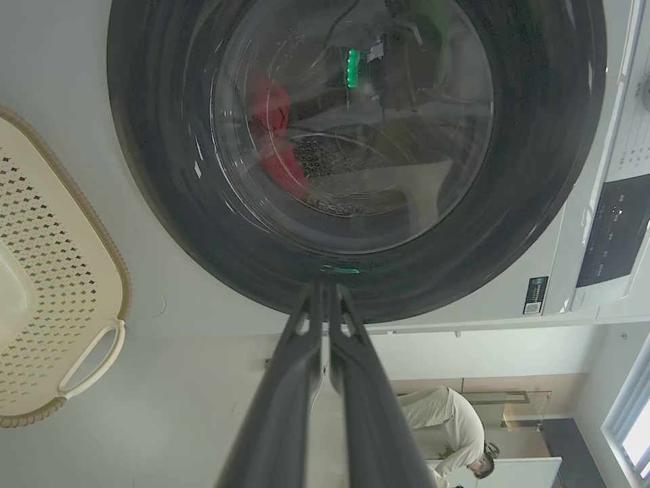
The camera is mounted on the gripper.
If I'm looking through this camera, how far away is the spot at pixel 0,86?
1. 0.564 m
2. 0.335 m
2.
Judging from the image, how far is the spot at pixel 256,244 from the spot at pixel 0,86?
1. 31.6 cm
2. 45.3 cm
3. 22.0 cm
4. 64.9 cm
1.
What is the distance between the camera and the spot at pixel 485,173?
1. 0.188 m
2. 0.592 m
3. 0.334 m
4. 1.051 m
3.
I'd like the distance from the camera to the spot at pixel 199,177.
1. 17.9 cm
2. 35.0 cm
2.
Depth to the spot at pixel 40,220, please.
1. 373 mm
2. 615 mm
1.
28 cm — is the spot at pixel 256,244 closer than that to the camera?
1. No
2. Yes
1.
